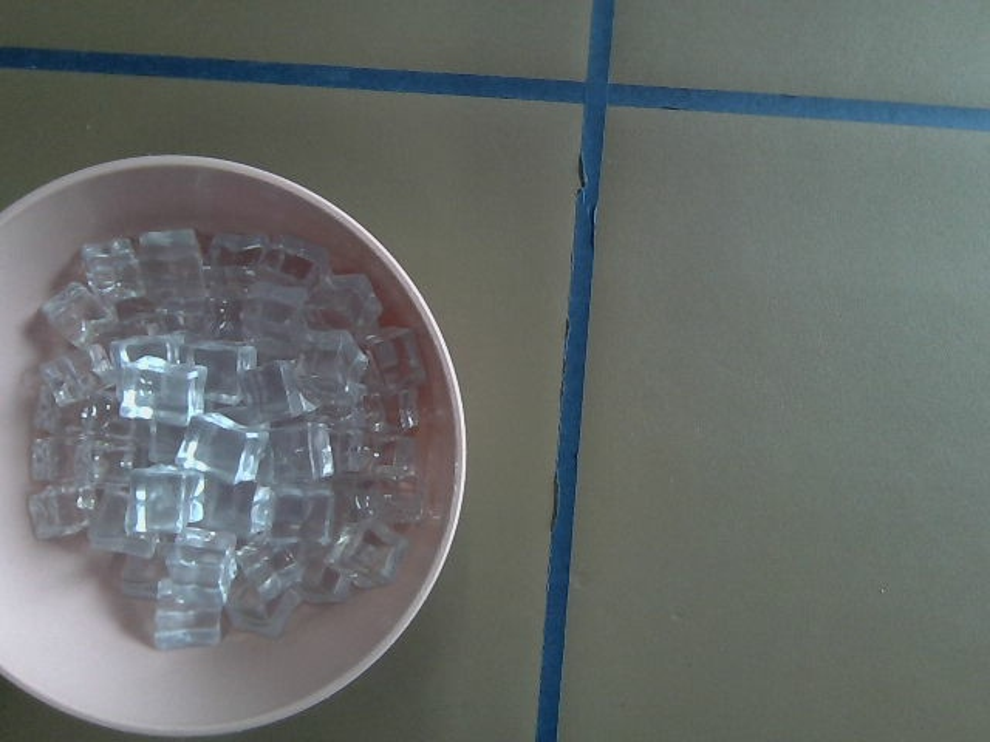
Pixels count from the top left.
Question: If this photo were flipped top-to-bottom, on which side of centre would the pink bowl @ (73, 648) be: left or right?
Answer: left

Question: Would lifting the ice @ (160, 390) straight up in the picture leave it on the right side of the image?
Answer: no

